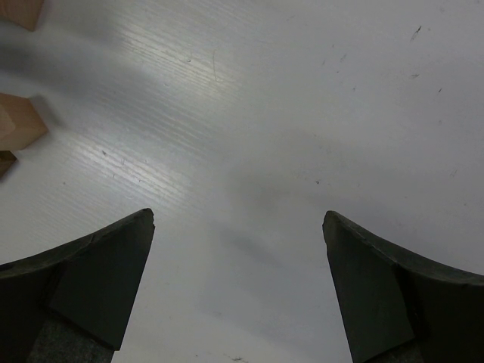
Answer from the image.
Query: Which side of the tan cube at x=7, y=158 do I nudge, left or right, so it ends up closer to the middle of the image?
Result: Left
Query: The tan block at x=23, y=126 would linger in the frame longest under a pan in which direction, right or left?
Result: Left
